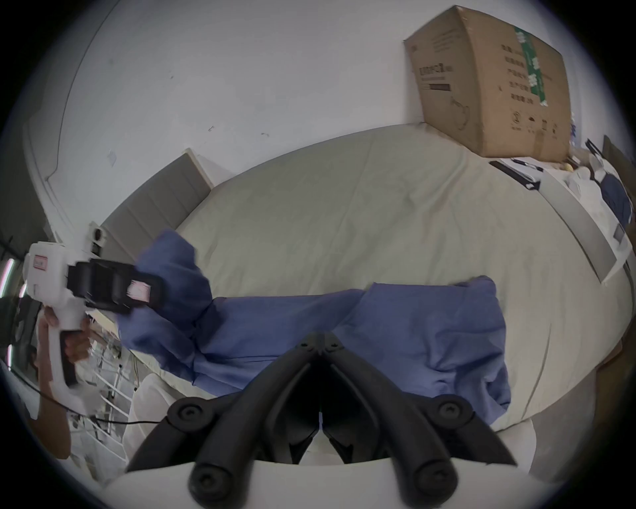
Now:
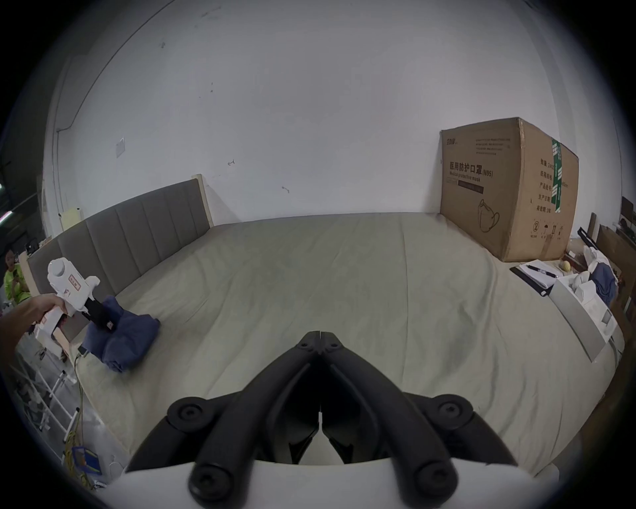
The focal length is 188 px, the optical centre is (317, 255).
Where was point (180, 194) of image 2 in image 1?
[175, 171]
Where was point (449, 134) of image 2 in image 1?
[411, 42]
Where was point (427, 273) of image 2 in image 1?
[383, 171]
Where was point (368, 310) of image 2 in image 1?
[314, 210]
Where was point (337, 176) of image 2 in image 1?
[308, 109]
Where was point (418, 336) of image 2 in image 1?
[351, 224]
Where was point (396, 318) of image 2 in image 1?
[335, 212]
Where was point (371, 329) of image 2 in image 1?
[310, 225]
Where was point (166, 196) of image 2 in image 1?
[163, 177]
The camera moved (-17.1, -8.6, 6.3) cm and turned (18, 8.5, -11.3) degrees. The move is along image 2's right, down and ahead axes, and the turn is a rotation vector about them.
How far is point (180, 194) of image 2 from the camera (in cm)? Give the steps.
In image 1: (175, 171)
Lens distortion: too large to triangulate
Estimated depth ≈ 87.6 cm
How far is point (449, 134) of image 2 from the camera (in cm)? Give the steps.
In image 1: (411, 42)
Lens distortion: too large to triangulate
Estimated depth ≈ 69.0 cm
